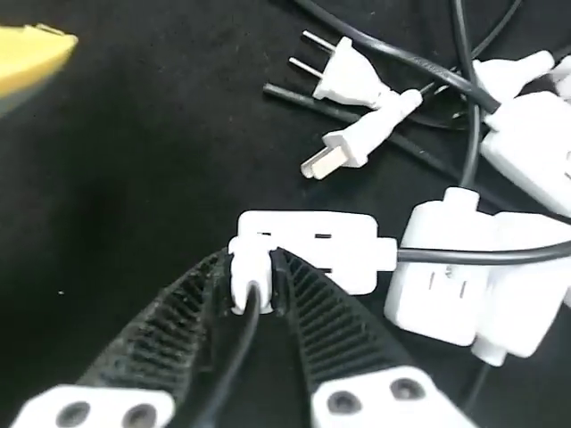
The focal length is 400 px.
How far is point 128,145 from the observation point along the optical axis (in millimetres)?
162

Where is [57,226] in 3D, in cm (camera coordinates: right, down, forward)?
(-8.6, 0.7, 15.8)

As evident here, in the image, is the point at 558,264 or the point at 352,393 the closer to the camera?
the point at 352,393

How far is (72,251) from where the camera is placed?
15.8 cm

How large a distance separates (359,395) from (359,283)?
61 mm

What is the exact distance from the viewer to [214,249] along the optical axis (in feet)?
0.53

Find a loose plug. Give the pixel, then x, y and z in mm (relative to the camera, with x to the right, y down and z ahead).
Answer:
(343, 79), at (25, -50, 160)

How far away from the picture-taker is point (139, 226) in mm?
160

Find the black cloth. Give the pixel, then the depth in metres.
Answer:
(135, 160), 0.162 metres

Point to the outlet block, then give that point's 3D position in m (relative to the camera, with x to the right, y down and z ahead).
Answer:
(312, 245), at (0.011, 0.013, 0.137)

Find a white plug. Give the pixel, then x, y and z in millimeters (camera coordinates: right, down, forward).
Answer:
(251, 279), at (-9, 22, 126)

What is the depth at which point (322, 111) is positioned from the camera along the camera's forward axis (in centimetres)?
16.7

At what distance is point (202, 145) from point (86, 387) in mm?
105

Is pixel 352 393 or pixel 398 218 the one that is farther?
pixel 398 218

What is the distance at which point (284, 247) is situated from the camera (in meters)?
0.14

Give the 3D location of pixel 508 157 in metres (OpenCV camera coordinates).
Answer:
(0.085, -0.019, 0.153)

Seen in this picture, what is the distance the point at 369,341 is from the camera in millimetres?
91

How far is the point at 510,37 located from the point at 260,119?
0.375ft

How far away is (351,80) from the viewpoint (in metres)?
0.16

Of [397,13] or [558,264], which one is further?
[397,13]

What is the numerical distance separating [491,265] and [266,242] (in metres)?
0.08
